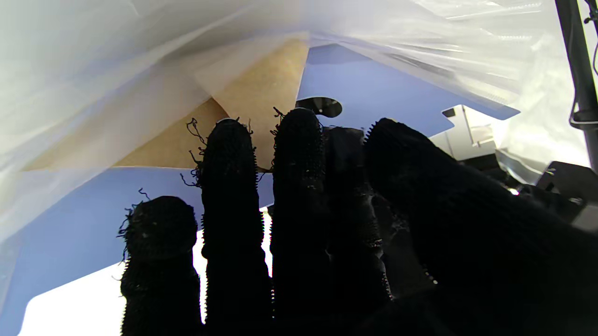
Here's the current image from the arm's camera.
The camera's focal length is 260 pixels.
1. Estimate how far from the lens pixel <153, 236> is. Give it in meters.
0.082 meters.
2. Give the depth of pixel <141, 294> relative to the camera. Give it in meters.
0.085 meters.
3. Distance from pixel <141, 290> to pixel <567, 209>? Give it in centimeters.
19.4 centimeters.
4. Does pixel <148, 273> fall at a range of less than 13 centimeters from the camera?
Yep.
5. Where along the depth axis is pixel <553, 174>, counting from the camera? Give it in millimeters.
139 millimeters.
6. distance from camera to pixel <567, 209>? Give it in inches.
5.0 inches.
